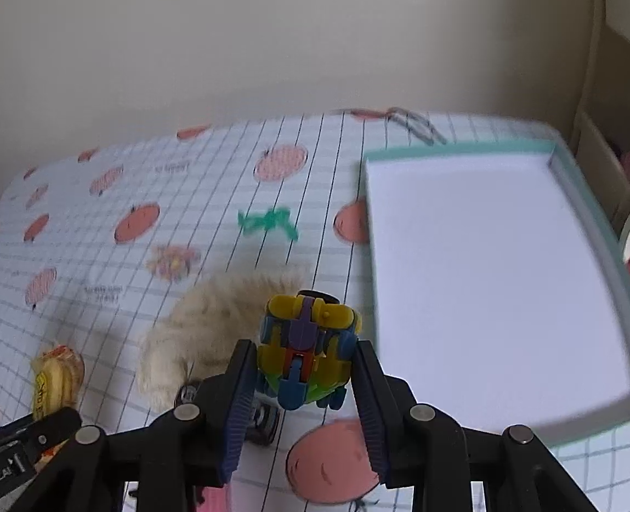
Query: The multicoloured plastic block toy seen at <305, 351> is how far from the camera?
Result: 11cm
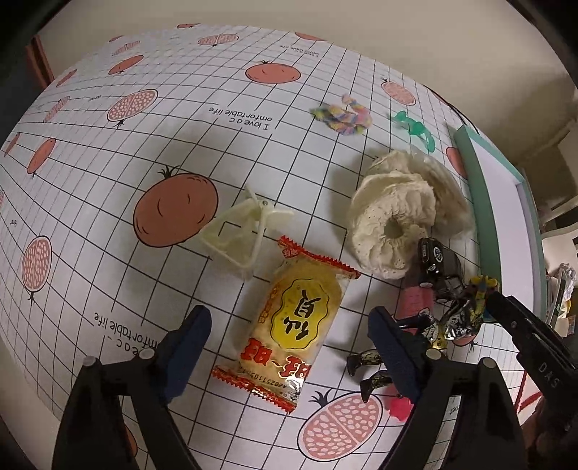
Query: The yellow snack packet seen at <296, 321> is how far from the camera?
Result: 12cm
